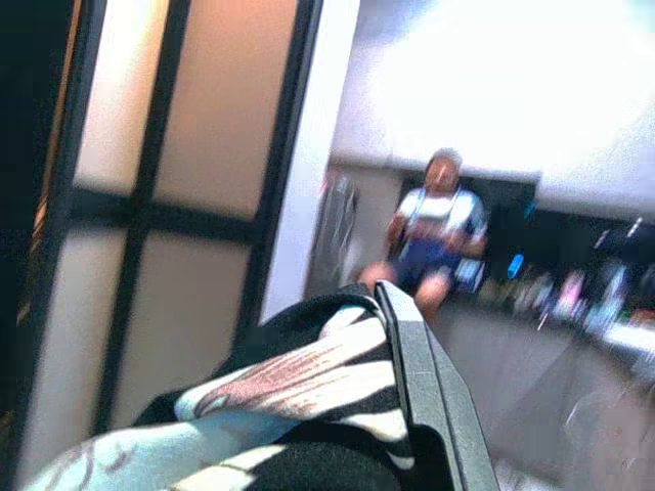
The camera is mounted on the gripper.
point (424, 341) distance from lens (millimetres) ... 85
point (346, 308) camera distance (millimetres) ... 100
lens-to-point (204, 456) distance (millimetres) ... 72
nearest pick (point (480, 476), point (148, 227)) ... point (480, 476)
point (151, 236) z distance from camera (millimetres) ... 923
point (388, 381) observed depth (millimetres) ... 76
